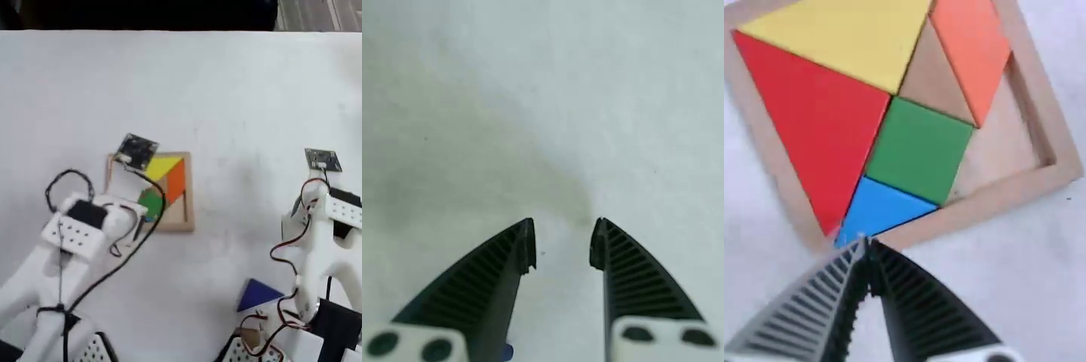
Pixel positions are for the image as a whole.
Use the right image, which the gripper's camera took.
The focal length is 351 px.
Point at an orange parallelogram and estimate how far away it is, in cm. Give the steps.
Location: (971, 47)
Edge pixels: (951, 66), (1006, 42)
Apparent size = √((1006 - 951)² + (66 - 42)²) = 60 px
Actual size ≈ 2.4 cm
Distance from the camera = focal length × actual size / apparent size = 351 × 2.4 / 60 = 14.0 cm
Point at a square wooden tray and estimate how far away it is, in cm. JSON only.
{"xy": [1014, 195], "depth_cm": 14.9}
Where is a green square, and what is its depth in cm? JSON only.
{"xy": [921, 148], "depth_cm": 14.6}
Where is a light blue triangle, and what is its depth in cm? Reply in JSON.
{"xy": [878, 211], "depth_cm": 14.9}
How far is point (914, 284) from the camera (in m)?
0.101
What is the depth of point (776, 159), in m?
0.148
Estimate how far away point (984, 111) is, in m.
0.144
